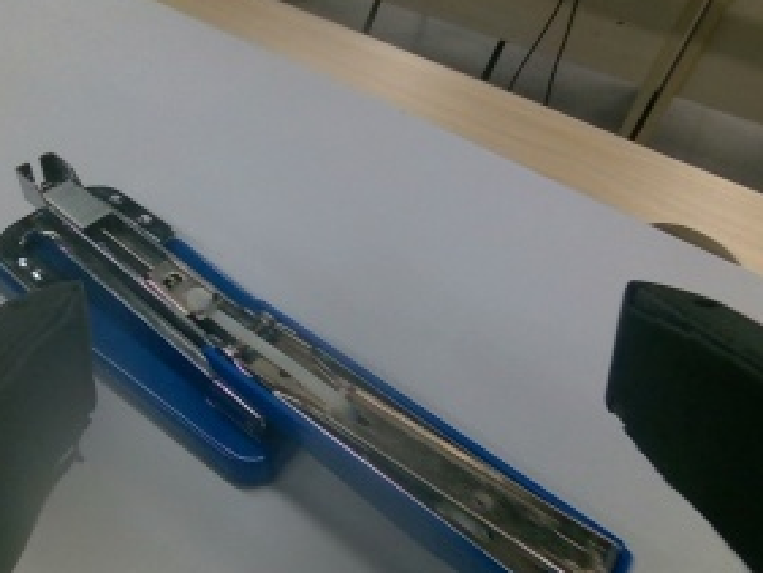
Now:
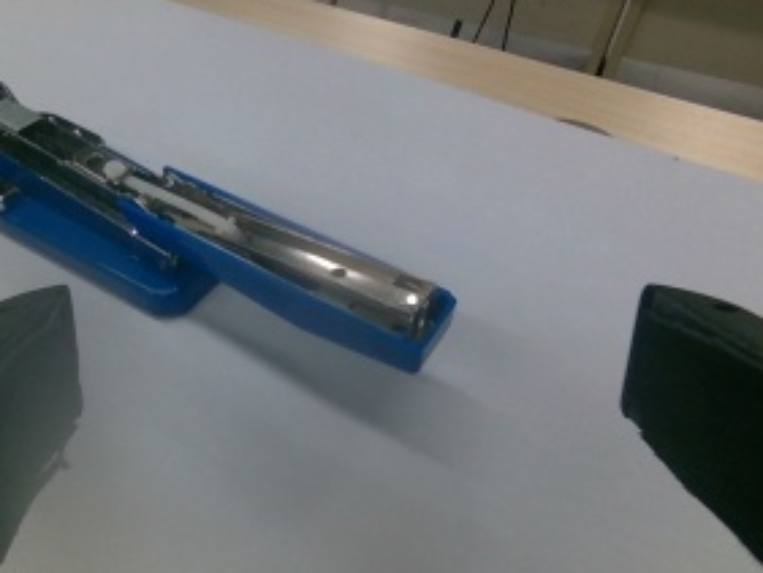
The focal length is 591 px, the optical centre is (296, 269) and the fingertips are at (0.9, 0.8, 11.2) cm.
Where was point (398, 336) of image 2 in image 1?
out of view
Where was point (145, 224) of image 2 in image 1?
[235, 381]
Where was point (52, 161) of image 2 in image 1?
[125, 276]
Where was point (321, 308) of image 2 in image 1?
[451, 537]
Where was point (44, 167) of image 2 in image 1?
[112, 276]
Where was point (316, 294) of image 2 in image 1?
[444, 518]
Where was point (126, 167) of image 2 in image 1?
[210, 294]
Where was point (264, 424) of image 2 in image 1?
out of view
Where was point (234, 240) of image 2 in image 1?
[348, 426]
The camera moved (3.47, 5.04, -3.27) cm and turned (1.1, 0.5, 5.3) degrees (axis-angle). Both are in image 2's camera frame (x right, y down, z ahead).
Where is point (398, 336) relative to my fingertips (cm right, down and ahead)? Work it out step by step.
In image 1: out of view, so can't triangulate
Depth by eye ≈ 15.4 cm
Right of the camera = (x - centre x) · depth / focal length = (398 - 296) · 15.4 / 591 = 2.7 cm
Down from the camera = (y - centre y) · depth / focal length = (336 - 269) · 15.4 / 591 = 1.7 cm
Offset = (right, down, depth) - fingertips = (2.7, 1.7, 15.4) - (0.9, 0.8, 11.2) = (1.8, 0.9, 4.2) cm
Would the fingertips close on that exact spot? no
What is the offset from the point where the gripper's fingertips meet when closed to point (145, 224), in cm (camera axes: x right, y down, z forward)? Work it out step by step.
In image 1: (235, 381)
Lens distortion: small
Without the rotation = (235, 381) rotated by (-1.1, -0.5, -5.3) degrees = (241, 398)
Disparity in y = 398 - 224 = 174 px
Pixels from centre = 398 - 269 = 129 px
Depth = (focal length · move down - pixels from centre · move ahead) / disparity = (591 · 5.04 - 129 · (-3.27)) / 174 = (2978.64 - (-421.83)) / 174 = 3400.47 / 174 = 19.5 cm
Right of the camera = (x - centre x) · depth / focal length = (145 - 296) · 19.5 / 591 = -5.0 cm
Down from the camera = (y - centre y) · depth / focal length = (224 - 269) · 19.5 / 591 = -1.5 cm
Offset = (right, down, depth) - fingertips = (-5.0, -1.5, 19.5) - (0.9, 0.8, 11.2) = (-5.9, -2.3, 8.3) cm
Would the fingertips close on that exact spot? no
